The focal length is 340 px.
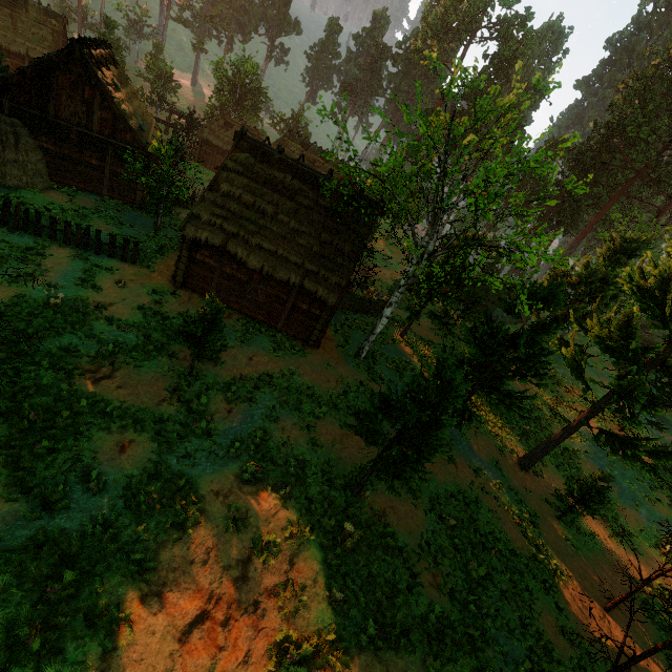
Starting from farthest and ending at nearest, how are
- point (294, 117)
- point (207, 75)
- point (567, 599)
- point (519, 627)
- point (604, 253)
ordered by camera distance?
point (207, 75) → point (294, 117) → point (604, 253) → point (567, 599) → point (519, 627)

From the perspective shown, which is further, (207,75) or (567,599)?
(207,75)

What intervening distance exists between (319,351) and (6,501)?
13.3m

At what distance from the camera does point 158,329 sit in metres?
14.5

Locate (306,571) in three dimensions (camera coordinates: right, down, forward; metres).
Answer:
(-0.80, 6.33, 9.02)

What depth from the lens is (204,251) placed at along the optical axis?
17016mm

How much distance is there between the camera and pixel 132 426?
33.7ft

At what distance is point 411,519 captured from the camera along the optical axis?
12.2 m

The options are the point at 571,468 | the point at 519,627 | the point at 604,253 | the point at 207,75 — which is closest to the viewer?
the point at 519,627

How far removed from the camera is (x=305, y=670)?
7148 mm

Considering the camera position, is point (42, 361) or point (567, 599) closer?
point (42, 361)

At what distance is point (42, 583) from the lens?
6.36 meters

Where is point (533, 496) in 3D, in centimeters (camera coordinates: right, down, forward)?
(1084, 877, 1841)

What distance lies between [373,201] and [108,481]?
55.3 feet

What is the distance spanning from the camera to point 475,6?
48250 mm

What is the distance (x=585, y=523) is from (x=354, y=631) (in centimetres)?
1705

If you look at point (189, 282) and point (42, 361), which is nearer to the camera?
point (42, 361)

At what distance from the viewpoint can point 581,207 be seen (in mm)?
48219

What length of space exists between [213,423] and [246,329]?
6414 mm

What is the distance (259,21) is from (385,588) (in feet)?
305

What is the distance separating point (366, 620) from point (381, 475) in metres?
3.50

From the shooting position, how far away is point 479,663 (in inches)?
352

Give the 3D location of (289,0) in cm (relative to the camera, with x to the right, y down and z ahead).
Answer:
(-907, -6515, 6525)
